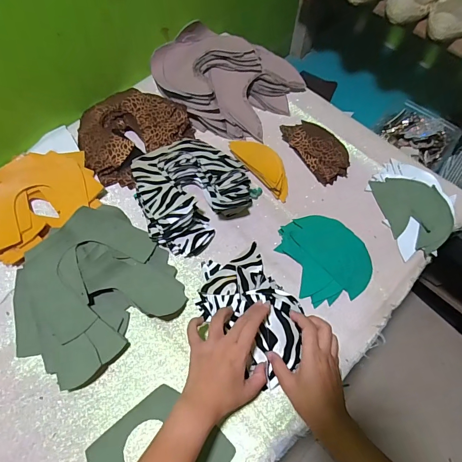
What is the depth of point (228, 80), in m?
0.610
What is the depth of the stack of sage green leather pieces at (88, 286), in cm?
48.2
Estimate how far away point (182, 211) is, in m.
0.518
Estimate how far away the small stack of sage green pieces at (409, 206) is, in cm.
55.7
